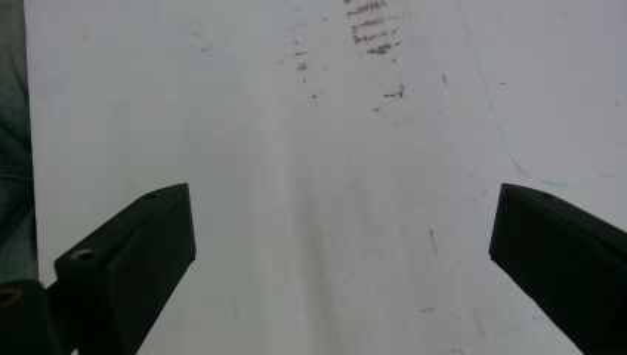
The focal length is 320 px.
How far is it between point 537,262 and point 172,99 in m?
0.21

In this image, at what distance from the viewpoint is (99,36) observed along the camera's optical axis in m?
0.22

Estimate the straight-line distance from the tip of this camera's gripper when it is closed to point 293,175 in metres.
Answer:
0.09

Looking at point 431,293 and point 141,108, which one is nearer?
point 431,293

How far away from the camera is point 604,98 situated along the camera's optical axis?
0.695 ft

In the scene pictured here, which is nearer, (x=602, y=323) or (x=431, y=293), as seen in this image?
(x=602, y=323)

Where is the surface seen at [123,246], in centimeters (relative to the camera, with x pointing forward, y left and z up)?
(6.5, 3.9, -1.4)

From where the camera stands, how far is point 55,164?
0.674 feet

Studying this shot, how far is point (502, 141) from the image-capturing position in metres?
0.21

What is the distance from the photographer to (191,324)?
18.7cm

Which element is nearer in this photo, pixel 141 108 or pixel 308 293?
pixel 308 293

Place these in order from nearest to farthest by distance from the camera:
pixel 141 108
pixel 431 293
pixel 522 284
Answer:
pixel 522 284, pixel 431 293, pixel 141 108

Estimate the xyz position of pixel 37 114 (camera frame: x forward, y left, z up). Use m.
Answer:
(0.212, 0.183, 0.041)

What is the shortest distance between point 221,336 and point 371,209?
116mm

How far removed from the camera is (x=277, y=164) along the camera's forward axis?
204 millimetres

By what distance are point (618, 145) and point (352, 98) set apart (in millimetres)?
174

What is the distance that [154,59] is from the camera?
21.9cm

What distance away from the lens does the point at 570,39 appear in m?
0.22

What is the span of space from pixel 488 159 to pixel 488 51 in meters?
0.08

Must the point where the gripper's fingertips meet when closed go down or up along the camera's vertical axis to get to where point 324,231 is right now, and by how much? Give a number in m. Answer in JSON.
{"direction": "down", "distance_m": 0.027}

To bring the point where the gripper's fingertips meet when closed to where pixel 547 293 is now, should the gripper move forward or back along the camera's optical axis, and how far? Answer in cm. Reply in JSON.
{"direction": "back", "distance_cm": 3.4}

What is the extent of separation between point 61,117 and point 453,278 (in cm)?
27.1

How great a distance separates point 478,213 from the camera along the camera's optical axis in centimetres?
19.8

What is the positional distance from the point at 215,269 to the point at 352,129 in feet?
0.40

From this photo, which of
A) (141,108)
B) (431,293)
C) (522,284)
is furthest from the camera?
(141,108)

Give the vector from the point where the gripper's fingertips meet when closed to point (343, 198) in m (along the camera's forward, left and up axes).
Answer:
(0.088, -0.010, -0.007)

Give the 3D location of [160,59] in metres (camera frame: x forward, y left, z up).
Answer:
(0.219, 0.104, 0.080)
